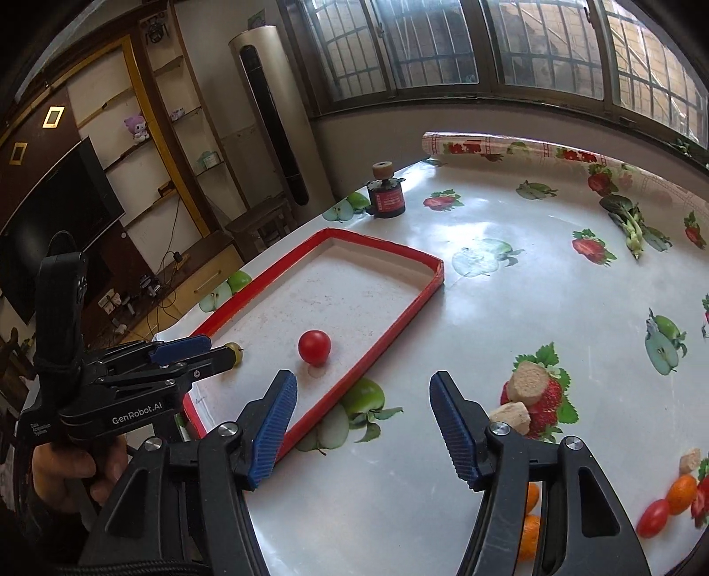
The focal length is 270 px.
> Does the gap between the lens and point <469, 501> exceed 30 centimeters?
No.
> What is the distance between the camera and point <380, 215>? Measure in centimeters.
About 44.7 centimeters.
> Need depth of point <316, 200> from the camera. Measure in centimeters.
About 200.3 centimeters.
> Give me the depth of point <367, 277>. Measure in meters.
About 0.340 meters.
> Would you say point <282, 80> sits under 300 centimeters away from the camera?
Yes.
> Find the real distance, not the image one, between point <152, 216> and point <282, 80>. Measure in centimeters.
About 133.4 centimeters.
